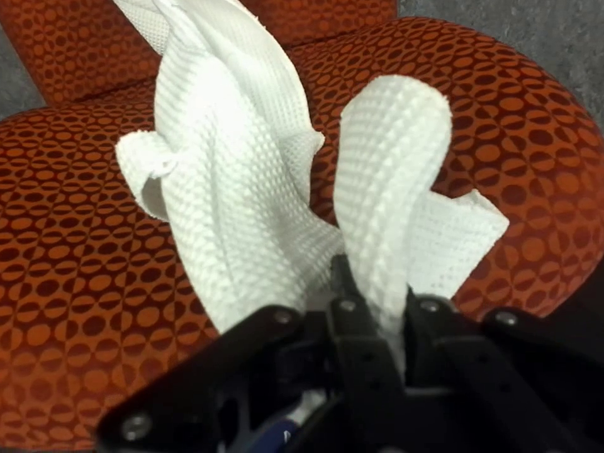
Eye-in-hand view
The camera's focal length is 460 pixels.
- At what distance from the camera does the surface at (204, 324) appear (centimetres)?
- Its depth is about 25.3cm.
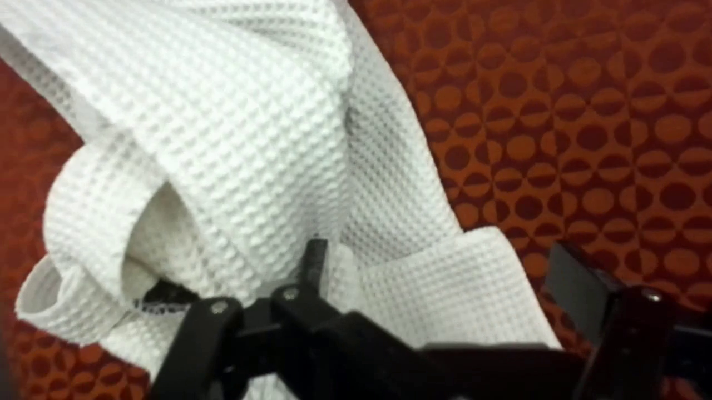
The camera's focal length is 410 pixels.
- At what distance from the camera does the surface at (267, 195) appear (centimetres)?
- Its depth is about 13.2cm.
